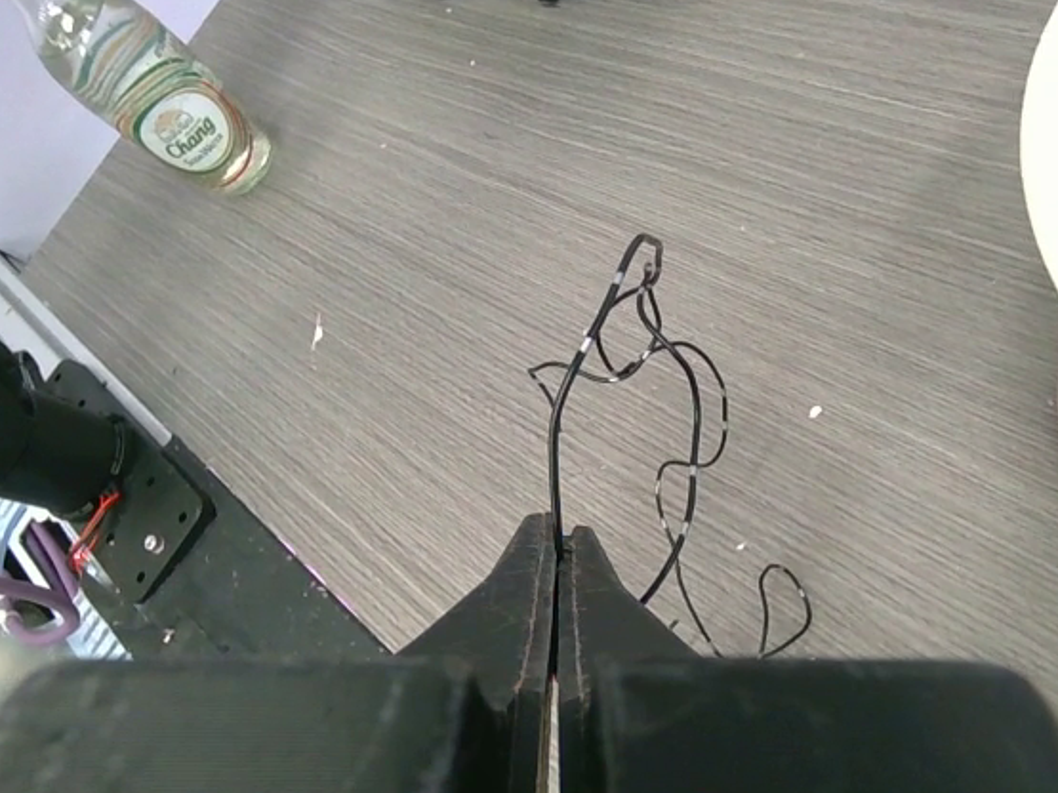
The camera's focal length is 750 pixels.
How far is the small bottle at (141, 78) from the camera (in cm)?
43.0
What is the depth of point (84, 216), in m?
0.566
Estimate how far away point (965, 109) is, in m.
0.313
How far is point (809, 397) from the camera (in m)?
0.302
